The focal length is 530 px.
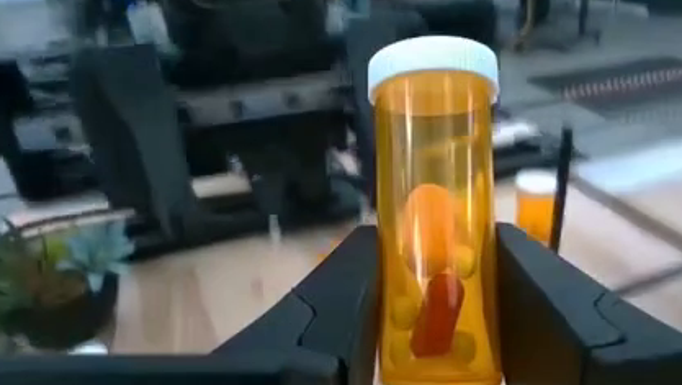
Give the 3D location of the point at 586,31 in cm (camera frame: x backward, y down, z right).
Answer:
(-467.5, -148.5, 227.8)

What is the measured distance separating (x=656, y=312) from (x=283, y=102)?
1.343 feet

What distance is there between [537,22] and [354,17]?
16.292 ft

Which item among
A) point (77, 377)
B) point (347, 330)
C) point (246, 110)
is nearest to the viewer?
point (77, 377)

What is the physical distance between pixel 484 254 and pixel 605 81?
3.92 m

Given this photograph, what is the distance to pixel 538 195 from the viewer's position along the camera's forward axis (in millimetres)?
532

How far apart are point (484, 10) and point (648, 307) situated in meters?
0.37

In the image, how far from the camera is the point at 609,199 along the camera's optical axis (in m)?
0.35

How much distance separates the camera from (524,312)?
79 mm

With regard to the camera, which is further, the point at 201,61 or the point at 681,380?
the point at 201,61

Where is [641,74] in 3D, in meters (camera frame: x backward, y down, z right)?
(-3.565, -0.834, 2.139)

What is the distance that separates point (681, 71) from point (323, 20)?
4.24 m

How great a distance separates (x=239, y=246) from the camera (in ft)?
1.96

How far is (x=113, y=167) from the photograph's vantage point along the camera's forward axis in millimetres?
182

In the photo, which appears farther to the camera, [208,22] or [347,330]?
[208,22]

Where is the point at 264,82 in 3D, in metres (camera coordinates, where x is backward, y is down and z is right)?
(-0.203, -0.042, -0.029)

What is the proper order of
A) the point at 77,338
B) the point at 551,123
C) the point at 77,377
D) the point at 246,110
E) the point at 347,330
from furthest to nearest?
the point at 551,123 > the point at 77,338 > the point at 246,110 > the point at 347,330 > the point at 77,377

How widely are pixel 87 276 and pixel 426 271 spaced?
421 millimetres

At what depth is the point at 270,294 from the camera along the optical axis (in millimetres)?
521

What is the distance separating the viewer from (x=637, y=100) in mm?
3135

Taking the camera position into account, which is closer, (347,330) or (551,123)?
(347,330)

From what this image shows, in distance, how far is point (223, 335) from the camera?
47.6 centimetres

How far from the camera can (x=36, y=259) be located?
0.43 m
